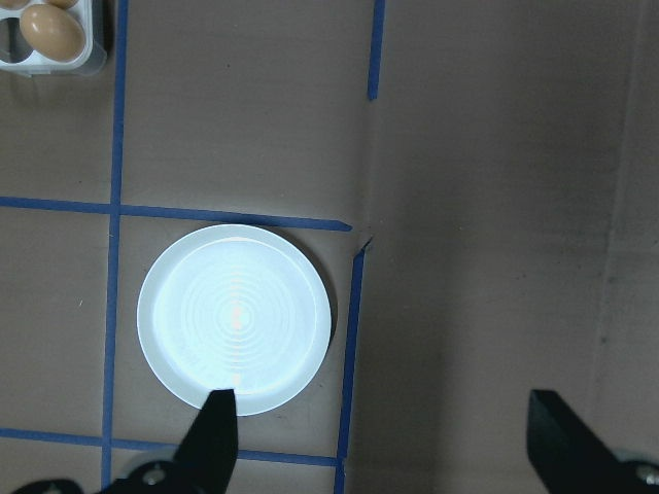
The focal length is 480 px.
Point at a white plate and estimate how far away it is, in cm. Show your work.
Position in the image: (234, 316)
Edge pixels: (139, 301), (328, 335)
Size in pixels = sqrt((328 - 139)**2 + (335 - 301)**2) = 192 px
Actual size ~ 18.3 cm
Depth = focal length * actual size / size in pixels = 480 * 18.3 / 192 = 45.8 cm
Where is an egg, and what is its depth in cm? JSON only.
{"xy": [51, 31], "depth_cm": 39.1}
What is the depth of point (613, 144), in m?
0.439
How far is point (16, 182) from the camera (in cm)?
46.0
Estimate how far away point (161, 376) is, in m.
0.460
